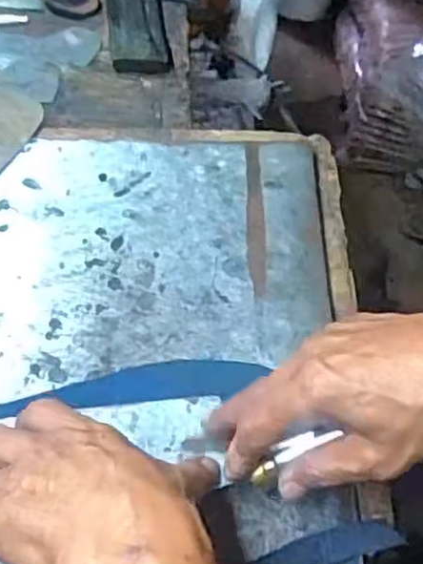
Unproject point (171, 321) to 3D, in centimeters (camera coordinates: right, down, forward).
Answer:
(-2.7, 2.6, 47.5)

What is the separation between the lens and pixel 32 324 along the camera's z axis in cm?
46.8

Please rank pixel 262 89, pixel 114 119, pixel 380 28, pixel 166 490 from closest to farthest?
pixel 166 490 < pixel 114 119 < pixel 262 89 < pixel 380 28

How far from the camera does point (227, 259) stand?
1.646ft

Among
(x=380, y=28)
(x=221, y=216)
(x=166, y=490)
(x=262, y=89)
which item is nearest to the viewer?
(x=166, y=490)

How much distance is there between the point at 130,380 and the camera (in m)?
0.45

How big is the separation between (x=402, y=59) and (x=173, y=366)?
157.1 cm

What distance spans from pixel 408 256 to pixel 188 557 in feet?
5.15

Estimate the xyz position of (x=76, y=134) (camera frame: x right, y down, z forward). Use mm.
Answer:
(-109, -119, 565)

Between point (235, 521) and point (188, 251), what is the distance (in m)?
0.18

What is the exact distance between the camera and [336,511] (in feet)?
1.35

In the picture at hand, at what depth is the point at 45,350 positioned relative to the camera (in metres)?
0.46

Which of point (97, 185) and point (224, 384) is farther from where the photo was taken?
point (97, 185)

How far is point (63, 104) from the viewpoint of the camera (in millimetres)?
624

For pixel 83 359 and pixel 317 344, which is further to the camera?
pixel 83 359

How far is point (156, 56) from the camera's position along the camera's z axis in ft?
2.14

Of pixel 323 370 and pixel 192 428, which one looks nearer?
pixel 323 370

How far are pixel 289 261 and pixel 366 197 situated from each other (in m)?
1.33

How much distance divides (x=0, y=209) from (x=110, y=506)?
29.4 cm

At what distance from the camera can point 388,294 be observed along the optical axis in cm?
172.4

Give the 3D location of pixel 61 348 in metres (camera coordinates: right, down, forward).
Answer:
(-0.096, 0.042, 0.460)

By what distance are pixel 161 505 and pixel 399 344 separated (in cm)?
13.8

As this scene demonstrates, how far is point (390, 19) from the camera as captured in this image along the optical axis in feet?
6.14
